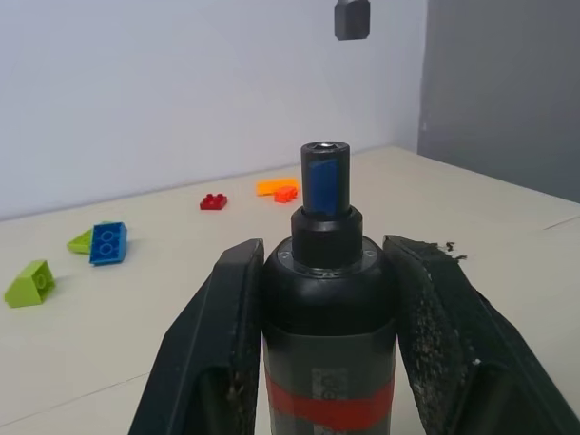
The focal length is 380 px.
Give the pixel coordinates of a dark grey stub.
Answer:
(352,12)

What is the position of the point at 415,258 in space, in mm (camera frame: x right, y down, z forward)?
(26, 9, 78)

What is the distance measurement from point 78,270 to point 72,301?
0.06 metres

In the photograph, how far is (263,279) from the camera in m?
0.09

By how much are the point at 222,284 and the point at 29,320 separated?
335 millimetres

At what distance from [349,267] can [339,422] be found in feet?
0.12

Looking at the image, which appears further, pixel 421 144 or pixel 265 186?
pixel 421 144

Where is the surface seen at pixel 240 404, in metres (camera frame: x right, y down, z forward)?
(-0.009, 0.032, 0.064)

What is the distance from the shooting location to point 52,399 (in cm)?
24.4

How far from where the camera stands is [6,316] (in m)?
0.33

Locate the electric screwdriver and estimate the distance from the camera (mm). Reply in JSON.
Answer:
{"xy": [326, 300], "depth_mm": 79}

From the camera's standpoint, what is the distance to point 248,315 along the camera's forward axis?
0.07m

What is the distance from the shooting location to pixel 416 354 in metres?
0.07

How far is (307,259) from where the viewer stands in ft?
0.28

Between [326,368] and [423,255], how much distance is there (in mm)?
32

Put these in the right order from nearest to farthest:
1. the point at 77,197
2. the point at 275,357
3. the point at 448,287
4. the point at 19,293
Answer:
the point at 448,287, the point at 275,357, the point at 19,293, the point at 77,197

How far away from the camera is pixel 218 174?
0.64 meters

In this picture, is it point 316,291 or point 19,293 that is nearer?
point 316,291

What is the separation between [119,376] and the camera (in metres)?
0.26
